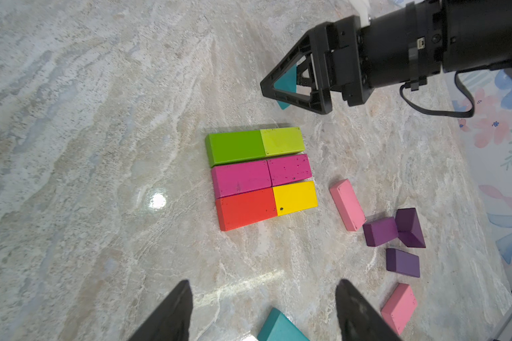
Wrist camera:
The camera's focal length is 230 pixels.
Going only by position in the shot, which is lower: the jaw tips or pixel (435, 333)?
pixel (435, 333)

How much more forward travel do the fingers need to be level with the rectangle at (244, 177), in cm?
13.7 cm

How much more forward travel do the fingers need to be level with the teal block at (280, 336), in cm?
5.7 cm

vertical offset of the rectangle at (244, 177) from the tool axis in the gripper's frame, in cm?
3.1 cm down

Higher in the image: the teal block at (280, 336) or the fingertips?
the fingertips

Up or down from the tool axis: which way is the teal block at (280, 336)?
down

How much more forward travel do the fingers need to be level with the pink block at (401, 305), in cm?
12.7 cm

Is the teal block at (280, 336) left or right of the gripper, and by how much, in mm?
14 mm right

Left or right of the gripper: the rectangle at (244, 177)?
left

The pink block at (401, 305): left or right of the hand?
right

